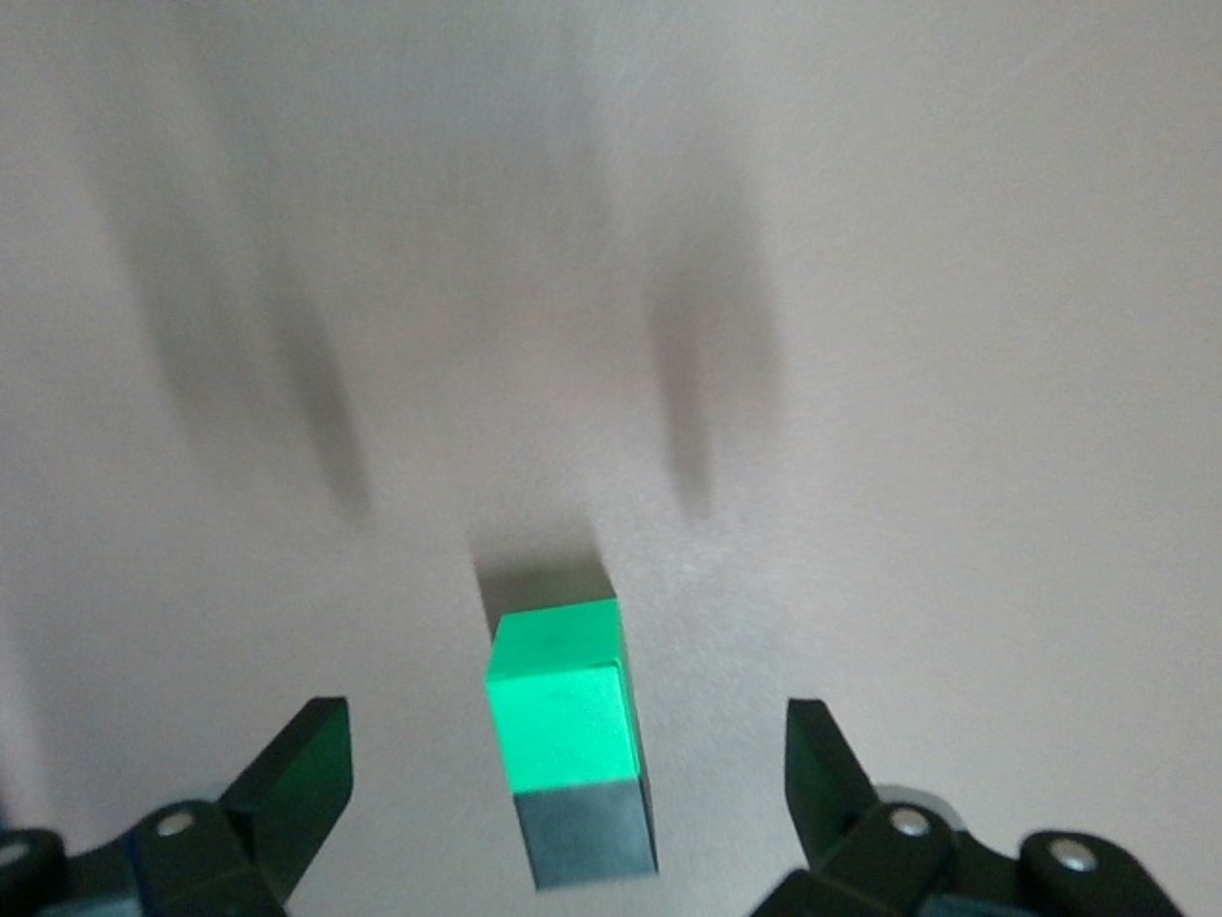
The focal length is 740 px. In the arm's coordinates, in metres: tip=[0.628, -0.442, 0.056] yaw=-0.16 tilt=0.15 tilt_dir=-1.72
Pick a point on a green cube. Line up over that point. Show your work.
Green cube: at (558, 698)
Where the gripper would land: (570, 746)
Error right in the picture ≈ -0.002 m
Error up in the picture ≈ 0.014 m
Picture right, in the arm's axes = (cos(yaw), sin(yaw)) = (cos(-0.16), sin(-0.16)) = (0.987, -0.159)
Picture up, in the arm's axes = (-sin(yaw), cos(yaw)) = (0.159, 0.987)
Move = error right × picture right + error up × picture up = -0.002 × (0.987, -0.159) + 0.014 × (0.159, 0.987) = (0.000, 0.014) m
Target = tip + move = (0.628, -0.442) + (0.000, 0.014) = (0.628, -0.428) m
Distance to move = √(0.000² + 0.014²) = 0.014 m
Lined up to begin with (within 0.02 m)? 0.014 < 0.02, so yes
